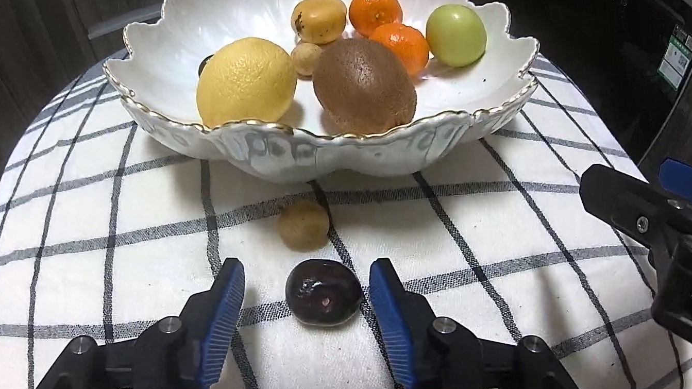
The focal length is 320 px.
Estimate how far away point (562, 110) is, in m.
0.209
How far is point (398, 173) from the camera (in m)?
0.133
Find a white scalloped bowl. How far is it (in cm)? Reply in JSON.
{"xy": [258, 154], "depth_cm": 11.2}
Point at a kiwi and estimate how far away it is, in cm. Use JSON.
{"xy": [364, 87], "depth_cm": 14.8}
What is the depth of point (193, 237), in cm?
15.4
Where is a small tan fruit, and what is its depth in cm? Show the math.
Pixel: (303, 224)
Endpoints: (292, 202), (316, 250)
Apparent size = sqrt((316 - 292)^2 + (250 - 202)^2) = 54 px
Actual size ≈ 2.4 cm
Depth = focal length * actual size / apparent size = 320 * 2.4 / 54 = 14.2 cm
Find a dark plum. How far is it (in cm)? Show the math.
Pixel: (323, 294)
Endpoints: (285, 293), (362, 293)
Apparent size = 362 - 285 = 77 px
Actual size ≈ 2.9 cm
Depth = focal length * actual size / apparent size = 320 * 2.9 / 77 = 12.1 cm
